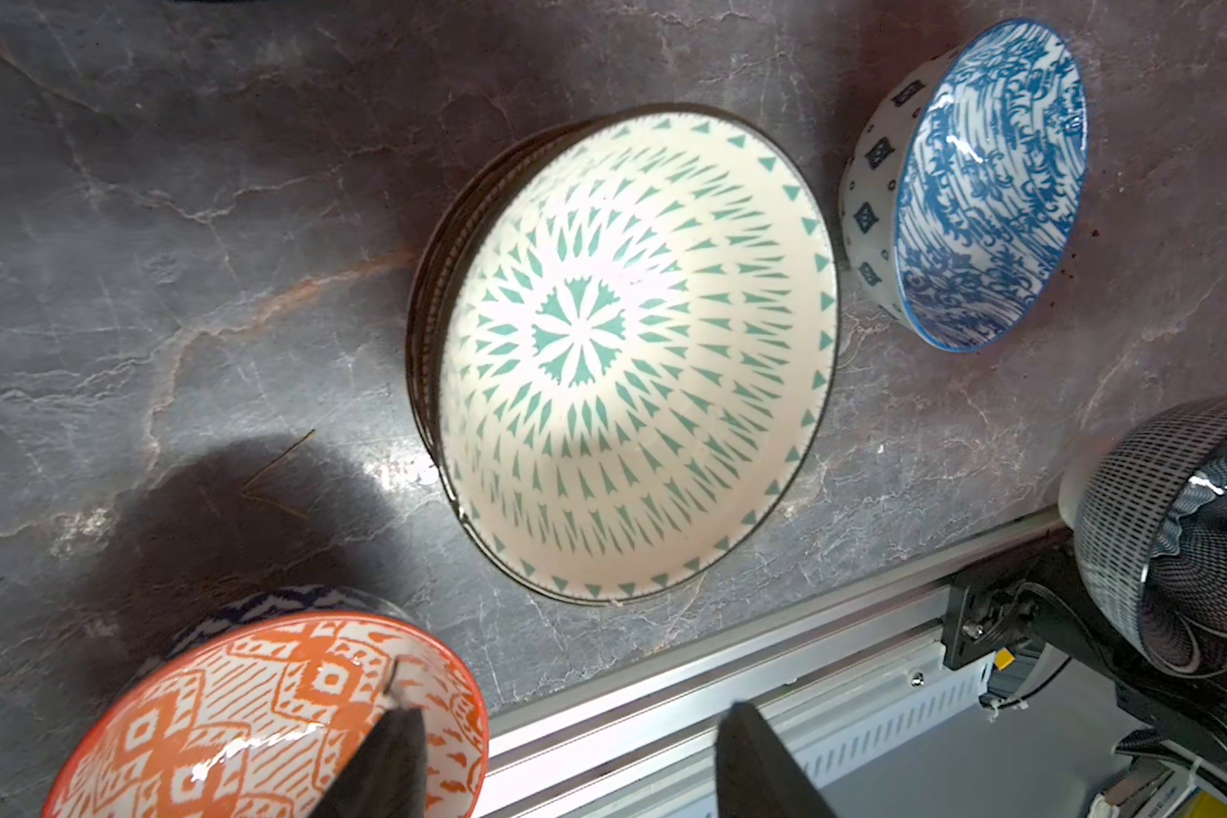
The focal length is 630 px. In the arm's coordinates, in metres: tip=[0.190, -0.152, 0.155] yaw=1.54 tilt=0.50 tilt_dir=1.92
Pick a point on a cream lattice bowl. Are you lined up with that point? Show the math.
Cream lattice bowl: pixel (640, 323)
Going straight down, the gripper lands at: (383, 425)
Offset right in the image ≈ 0.076 m
Offset up in the image ≈ 0.034 m
Image right, in the arm's axes = (cos(yaw), sin(yaw)) = (cos(1.54), sin(1.54)) = (0.031, 1.000)
Image up, in the arm's axes = (-sin(yaw), cos(yaw)) = (-1.000, 0.031)
Move = offset right × image right + offset up × image up = 0.076 × (0.031, 1.000) + 0.034 × (-1.000, 0.031) = (-0.032, 0.077) m
Target = tip + move = (0.190, -0.152) + (-0.032, 0.077) = (0.158, -0.075) m
Distance to move = √((-0.032)² + 0.077²) = 0.083 m
Lined up (within 0.02 m)? 0.083 ≥ 0.02, so no
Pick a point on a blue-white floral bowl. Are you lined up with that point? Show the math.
Blue-white floral bowl: pixel (960, 180)
Going straight down, the gripper lands at: (383, 425)
Offset right in the image ≈ 0.269 m
Offset up in the image ≈ 0.075 m
Image right, in the arm's axes = (cos(yaw), sin(yaw)) = (cos(1.54), sin(1.54)) = (0.031, 1.000)
Image up, in the arm's axes = (-sin(yaw), cos(yaw)) = (-1.000, 0.031)
Move = offset right × image right + offset up × image up = 0.269 × (0.031, 1.000) + 0.075 × (-1.000, 0.031) = (-0.067, 0.271) m
Target = tip + move = (0.190, -0.152) + (-0.067, 0.271) = (0.123, 0.119) m
Distance to move = √((-0.067)² + 0.271²) = 0.279 m
Lined up (within 0.02 m)? 0.279 ≥ 0.02, so no
